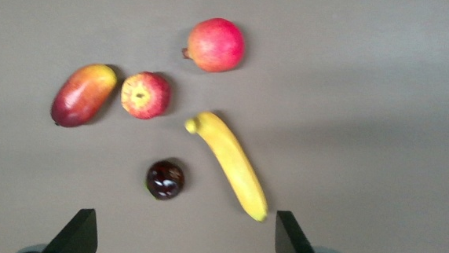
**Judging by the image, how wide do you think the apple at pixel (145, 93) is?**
Just about 70 mm.

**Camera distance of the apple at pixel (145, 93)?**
It's roughly 425 mm from the lens.

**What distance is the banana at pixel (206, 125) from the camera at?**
Close to 424 mm.

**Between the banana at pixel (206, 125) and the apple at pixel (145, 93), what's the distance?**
That's roughly 96 mm.

